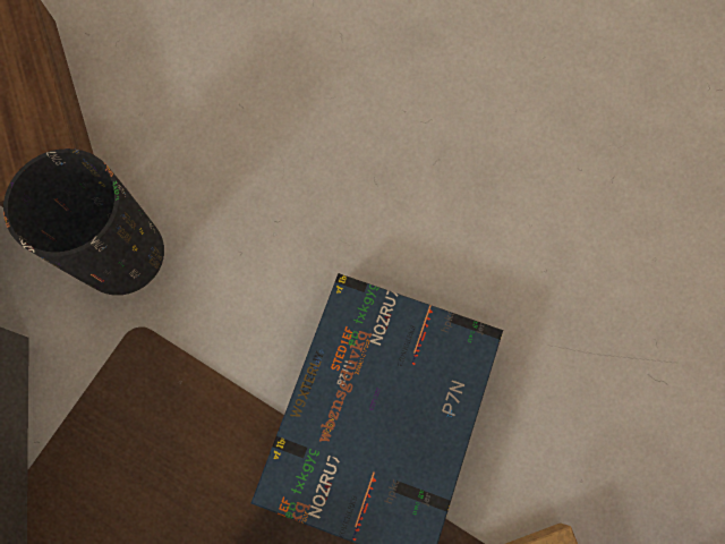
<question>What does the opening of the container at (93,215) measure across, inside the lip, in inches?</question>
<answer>about 2.1 inches</answer>
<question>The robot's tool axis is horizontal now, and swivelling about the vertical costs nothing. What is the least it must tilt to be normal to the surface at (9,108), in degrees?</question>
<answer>about 90°</answer>
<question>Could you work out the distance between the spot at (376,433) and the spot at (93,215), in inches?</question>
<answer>about 8.5 inches</answer>
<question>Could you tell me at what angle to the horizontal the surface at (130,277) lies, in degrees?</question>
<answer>about 88°</answer>
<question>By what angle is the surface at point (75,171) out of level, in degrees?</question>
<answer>about 89°</answer>
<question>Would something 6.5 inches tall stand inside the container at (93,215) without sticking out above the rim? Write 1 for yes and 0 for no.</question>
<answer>0</answer>
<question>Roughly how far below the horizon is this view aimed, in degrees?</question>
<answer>about 75°</answer>
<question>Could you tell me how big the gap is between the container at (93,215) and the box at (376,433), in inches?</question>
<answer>about 4.2 inches</answer>
